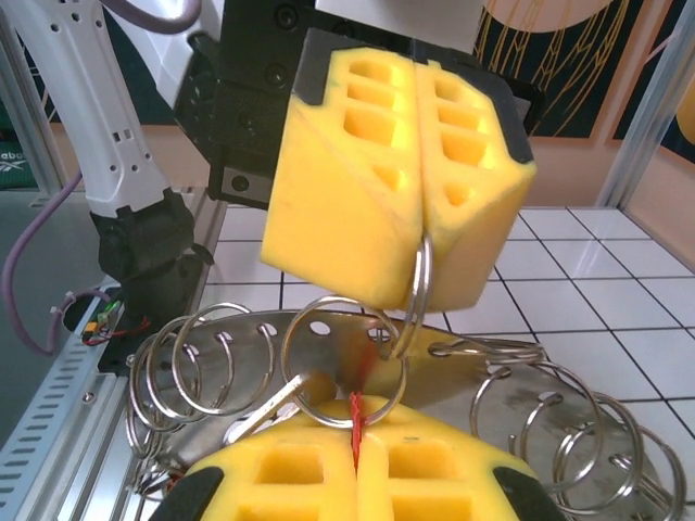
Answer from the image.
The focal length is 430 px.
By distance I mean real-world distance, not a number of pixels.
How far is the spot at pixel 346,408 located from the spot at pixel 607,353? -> 50.8 centimetres.
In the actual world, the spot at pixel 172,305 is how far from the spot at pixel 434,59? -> 43.9 centimetres.
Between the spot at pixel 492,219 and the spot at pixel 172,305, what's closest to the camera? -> The spot at pixel 492,219.
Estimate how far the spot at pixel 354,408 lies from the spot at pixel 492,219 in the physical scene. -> 4.3 centimetres.
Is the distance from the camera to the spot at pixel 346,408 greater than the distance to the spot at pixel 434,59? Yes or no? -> No.
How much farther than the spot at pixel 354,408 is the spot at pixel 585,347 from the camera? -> 41.3 centimetres.
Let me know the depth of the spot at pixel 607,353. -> 48.9 centimetres.
